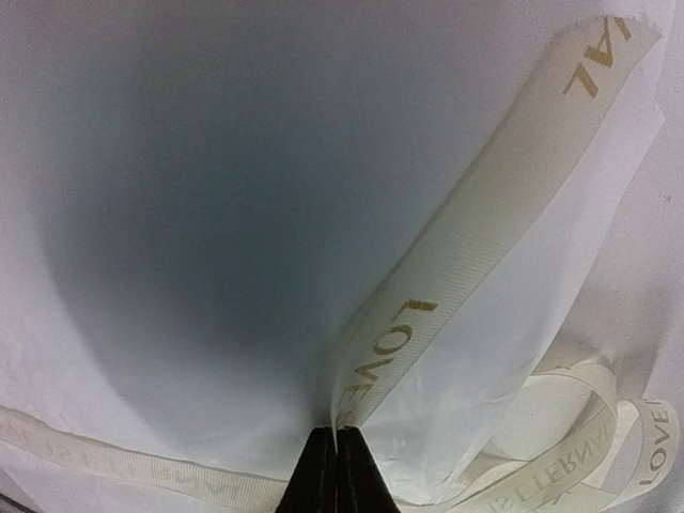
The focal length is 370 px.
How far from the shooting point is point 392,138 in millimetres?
73

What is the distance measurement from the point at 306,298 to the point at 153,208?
0.039 meters

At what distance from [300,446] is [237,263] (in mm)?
56

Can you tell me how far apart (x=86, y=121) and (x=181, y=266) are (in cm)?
3.9

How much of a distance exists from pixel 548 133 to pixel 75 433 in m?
0.167

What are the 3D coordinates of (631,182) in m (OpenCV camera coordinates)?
(0.101, -0.025, 0.095)

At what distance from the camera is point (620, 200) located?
0.097 meters

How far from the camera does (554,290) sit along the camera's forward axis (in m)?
0.102

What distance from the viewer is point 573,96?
7.4 centimetres

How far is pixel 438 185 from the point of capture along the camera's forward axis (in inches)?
3.06

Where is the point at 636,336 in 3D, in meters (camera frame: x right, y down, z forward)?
(0.128, 0.034, 0.118)

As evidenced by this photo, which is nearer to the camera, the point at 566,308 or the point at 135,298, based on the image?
the point at 135,298

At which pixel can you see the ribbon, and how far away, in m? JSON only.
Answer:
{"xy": [481, 214], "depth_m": 0.081}

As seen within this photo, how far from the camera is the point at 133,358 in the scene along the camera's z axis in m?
0.081

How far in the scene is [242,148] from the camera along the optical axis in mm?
70

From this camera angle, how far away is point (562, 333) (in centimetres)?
11.6

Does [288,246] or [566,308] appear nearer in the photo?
[288,246]
